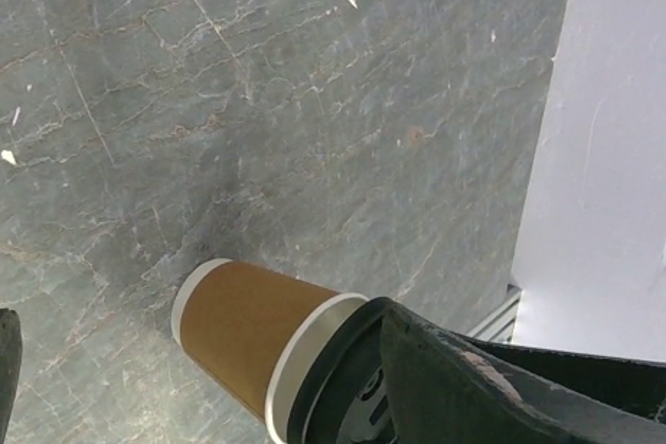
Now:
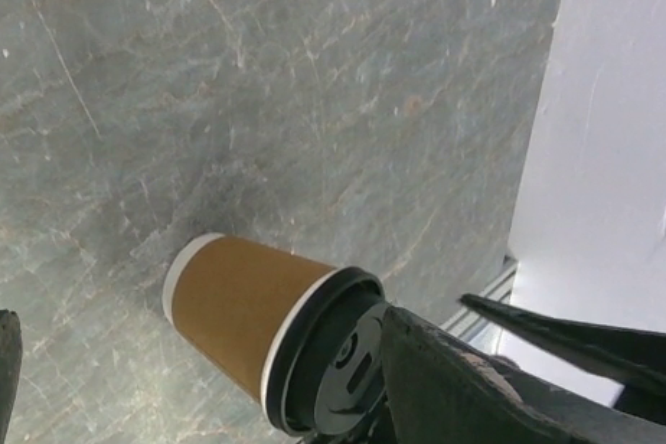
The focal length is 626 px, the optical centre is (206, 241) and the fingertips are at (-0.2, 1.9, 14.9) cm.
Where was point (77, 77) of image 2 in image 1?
[94, 109]
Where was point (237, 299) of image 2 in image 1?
[243, 321]
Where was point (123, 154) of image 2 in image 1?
[136, 182]
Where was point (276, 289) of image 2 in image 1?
[281, 312]
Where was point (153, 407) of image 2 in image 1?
[160, 427]
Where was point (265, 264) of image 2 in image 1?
[271, 288]
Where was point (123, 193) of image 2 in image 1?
[135, 219]
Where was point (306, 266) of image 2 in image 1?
[311, 291]
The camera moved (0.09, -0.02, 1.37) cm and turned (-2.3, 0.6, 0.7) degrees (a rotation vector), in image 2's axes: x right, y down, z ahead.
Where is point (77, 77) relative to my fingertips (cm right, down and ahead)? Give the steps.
In image 1: (94, 109)
Lens distortion: small
Without the rotation = (94, 109) rotated by (2.3, -0.6, -0.7) degrees = (84, 84)
Shift in x = 84 - 77 = 7 px, too small to triangulate
Depth ≈ 26.7 cm
Right of the camera = (x - centre x) × depth / focal length = (77 - 206) × 26.7 / 626 = -5.5 cm
Down from the camera = (y - centre y) × depth / focal length = (77 - 241) × 26.7 / 626 = -7.0 cm
Offset = (right, down, depth) - fingertips = (-5.5, -7.0, 26.7) - (-0.2, 1.9, 14.9) = (-5.3, -8.9, 11.8) cm
Would the fingertips close on that exact spot? no
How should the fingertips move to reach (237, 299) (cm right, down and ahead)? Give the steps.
In image 1: (243, 321)
Lens distortion: small
Without the rotation = (243, 321) rotated by (2.3, -0.6, -0.7) degrees = (237, 295)
Shift in y = 295 - 299 = -4 px, too small to triangulate
Depth ≈ 30.6 cm
Right of the camera = (x - centre x) × depth / focal length = (237 - 206) × 30.6 / 626 = 1.5 cm
Down from the camera = (y - centre y) × depth / focal length = (299 - 241) × 30.6 / 626 = 2.8 cm
Offset = (right, down, depth) - fingertips = (1.5, 2.8, 30.6) - (-0.2, 1.9, 14.9) = (1.7, 0.9, 15.7) cm
Would the fingertips close on that exact spot? no
